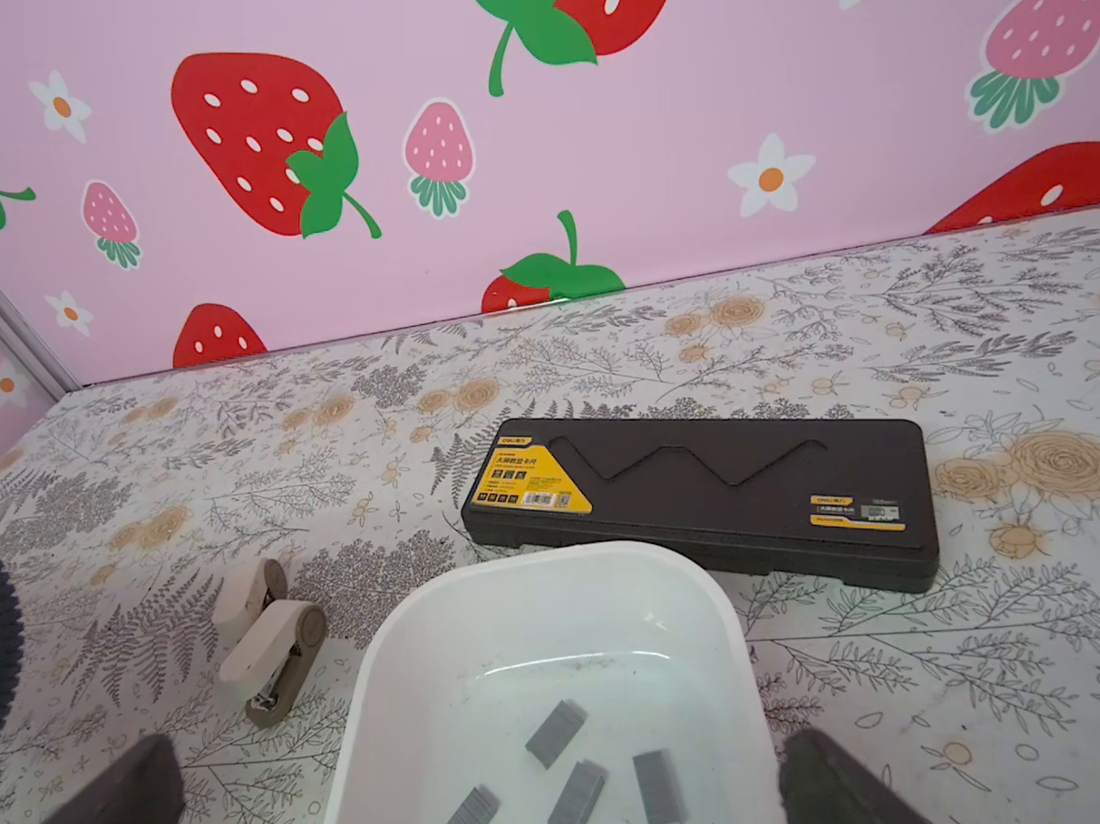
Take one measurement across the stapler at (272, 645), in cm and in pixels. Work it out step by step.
Real size ≈ 6.3 cm
Opposite edges: (213, 619), (312, 664)
Size in the image = √((312 - 213)² + (664 - 619)²) = 109 px
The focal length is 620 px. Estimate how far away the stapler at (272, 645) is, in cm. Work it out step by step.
Distance = focal length · real size / size in the image = 620 · 6.3 / 109 = 35.8 cm
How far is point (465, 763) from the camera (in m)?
0.296
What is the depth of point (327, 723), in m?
0.343
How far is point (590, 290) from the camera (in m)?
0.614
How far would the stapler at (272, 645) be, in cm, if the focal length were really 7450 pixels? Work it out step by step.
Distance = focal length · real size / size in the image = 7450 · 6.3 / 109 = 430.6 cm
